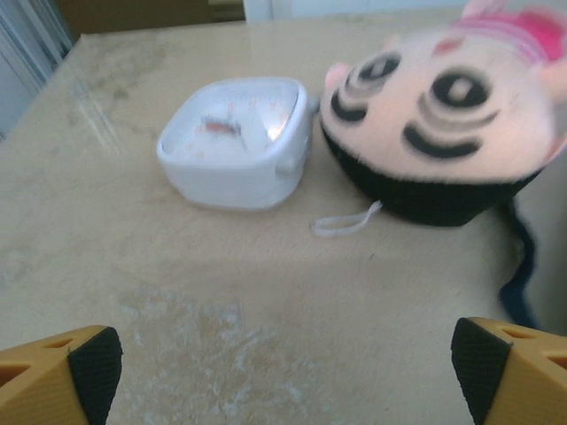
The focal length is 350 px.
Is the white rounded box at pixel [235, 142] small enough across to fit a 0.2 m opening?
yes
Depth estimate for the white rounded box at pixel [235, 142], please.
21.5 cm
